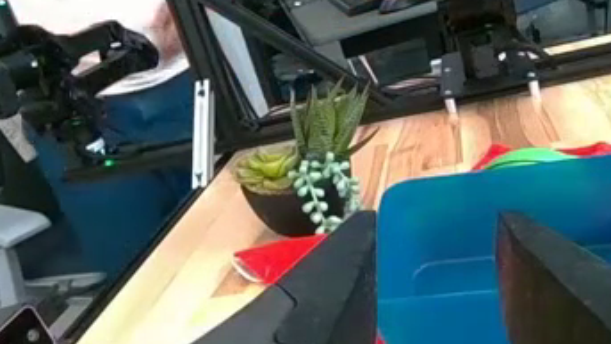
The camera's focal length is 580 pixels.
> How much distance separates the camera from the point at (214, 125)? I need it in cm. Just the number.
78.2
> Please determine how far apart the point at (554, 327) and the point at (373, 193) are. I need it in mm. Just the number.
495
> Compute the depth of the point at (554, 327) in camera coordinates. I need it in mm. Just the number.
74
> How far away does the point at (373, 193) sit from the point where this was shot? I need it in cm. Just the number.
56.8
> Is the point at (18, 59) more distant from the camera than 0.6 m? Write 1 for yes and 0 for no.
1
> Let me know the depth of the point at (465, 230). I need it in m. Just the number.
0.394
